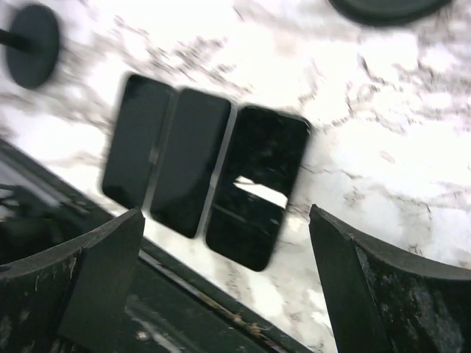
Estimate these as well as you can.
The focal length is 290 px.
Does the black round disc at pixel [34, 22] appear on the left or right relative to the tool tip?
Left, that's it.
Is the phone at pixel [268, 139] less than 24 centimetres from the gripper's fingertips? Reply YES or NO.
YES.
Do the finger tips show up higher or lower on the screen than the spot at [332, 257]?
In the picture, the finger tips appear higher than the spot at [332, 257].
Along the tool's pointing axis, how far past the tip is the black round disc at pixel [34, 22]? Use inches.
Close to 12.1 inches.
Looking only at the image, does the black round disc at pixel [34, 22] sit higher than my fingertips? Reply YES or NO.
YES.
